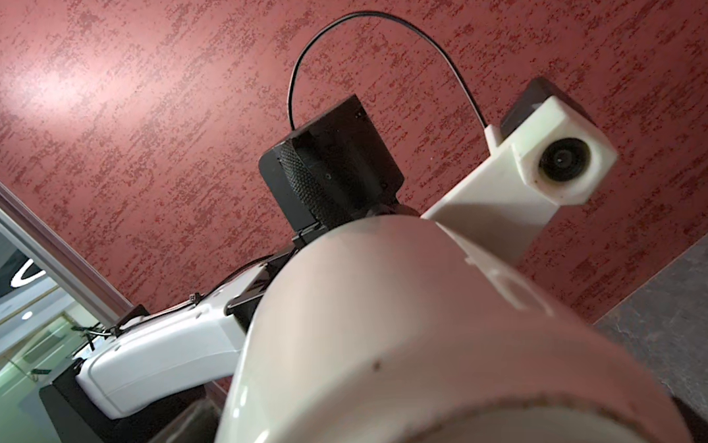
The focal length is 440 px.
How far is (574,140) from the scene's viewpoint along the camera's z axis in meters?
0.159

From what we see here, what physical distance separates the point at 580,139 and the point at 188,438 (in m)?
0.146

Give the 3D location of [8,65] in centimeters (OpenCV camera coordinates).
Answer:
(-49.5, -22.0, 72.9)

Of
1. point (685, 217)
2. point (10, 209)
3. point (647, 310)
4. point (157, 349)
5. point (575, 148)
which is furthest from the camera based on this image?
point (10, 209)

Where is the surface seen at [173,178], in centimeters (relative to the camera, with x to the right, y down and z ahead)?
(-26.8, -6.7, 74.1)

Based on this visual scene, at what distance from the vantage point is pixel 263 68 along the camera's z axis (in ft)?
2.162

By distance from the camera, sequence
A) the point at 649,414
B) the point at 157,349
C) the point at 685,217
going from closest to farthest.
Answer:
the point at 649,414
the point at 157,349
the point at 685,217

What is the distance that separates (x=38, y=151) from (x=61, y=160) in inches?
1.40

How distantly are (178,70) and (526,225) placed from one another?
63.2 centimetres

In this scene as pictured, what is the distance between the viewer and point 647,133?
0.583m

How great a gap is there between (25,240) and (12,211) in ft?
0.151

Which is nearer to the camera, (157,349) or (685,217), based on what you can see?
(157,349)

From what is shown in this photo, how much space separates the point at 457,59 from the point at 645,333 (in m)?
0.427

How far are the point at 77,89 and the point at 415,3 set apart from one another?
0.512 meters

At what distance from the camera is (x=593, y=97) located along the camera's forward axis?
0.583m

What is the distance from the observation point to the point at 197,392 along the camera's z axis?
0.464 metres

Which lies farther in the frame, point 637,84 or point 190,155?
point 190,155

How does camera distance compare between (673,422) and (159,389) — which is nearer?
(673,422)

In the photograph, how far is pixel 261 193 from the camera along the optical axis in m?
0.723

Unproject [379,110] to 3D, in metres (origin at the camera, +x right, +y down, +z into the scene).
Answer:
(0.042, -0.155, 0.646)

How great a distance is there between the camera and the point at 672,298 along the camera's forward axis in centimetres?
53.2

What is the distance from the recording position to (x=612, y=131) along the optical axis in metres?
0.592

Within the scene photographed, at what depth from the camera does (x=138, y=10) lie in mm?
666
